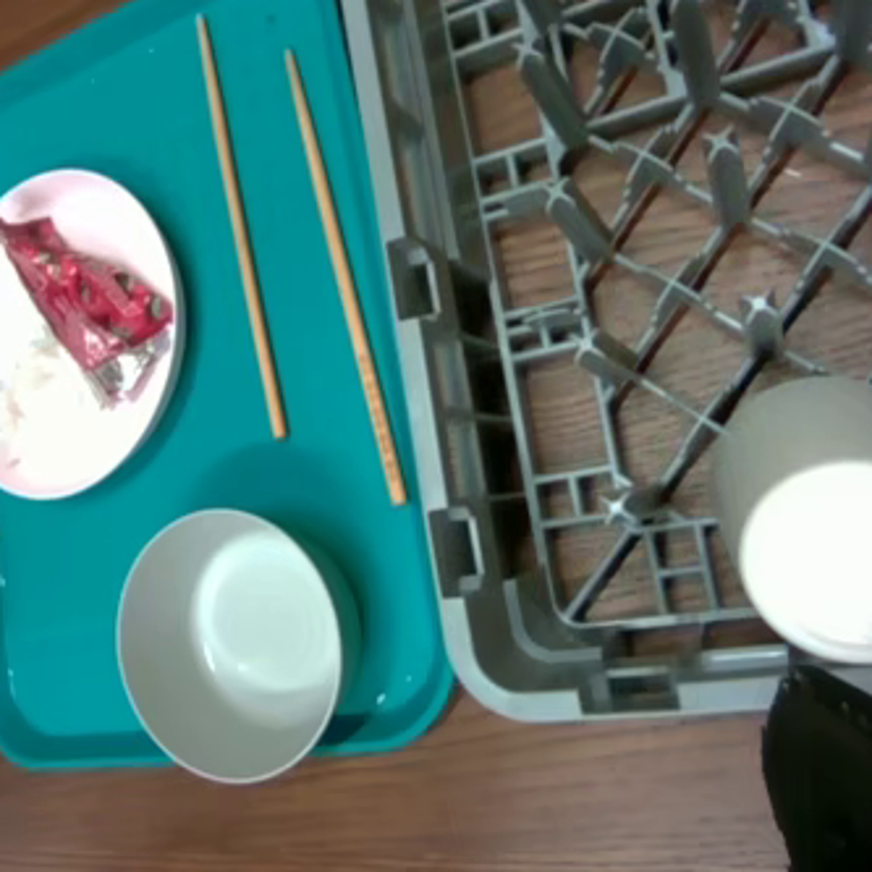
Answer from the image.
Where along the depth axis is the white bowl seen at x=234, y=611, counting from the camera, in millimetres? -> ~426 mm
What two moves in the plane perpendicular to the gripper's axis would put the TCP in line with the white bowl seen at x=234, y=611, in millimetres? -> 63 mm left, then 204 mm down
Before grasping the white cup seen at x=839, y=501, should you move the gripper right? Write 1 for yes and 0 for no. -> 1
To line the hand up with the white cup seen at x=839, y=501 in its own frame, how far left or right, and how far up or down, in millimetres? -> 117 mm right, then 37 mm down
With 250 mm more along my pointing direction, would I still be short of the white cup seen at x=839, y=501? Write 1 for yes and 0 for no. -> 0
